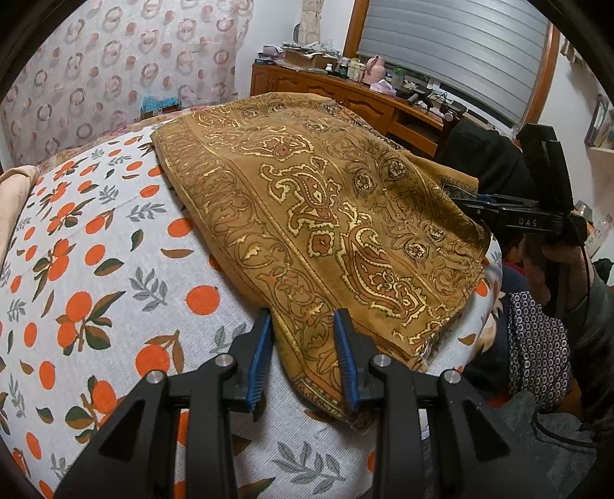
(1) More than 200 cm between the camera and the spot at pixel <367, 119>?
Solution: nope
(2) How much greater is the camera distance to the spot at pixel <199, 83> than to the spot at pixel <381, 177>, in cm? Round it.
Solution: 126 cm
(3) So which is further, the spot at pixel <434, 161> or the spot at pixel <298, 354>?
Solution: the spot at pixel <434, 161>
(4) So how far away from us is the spot at pixel <303, 344> in this picture, in cm? Round it.
Solution: 11 cm
